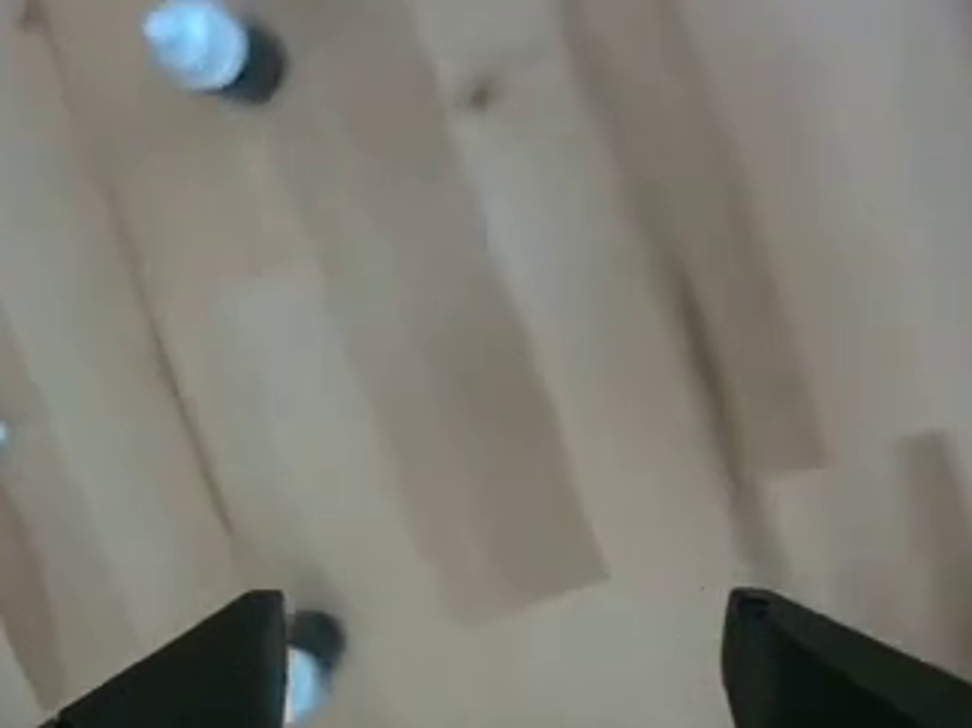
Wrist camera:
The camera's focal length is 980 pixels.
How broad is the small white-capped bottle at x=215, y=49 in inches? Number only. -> 0.7
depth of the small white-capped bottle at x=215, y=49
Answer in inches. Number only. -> 8.2
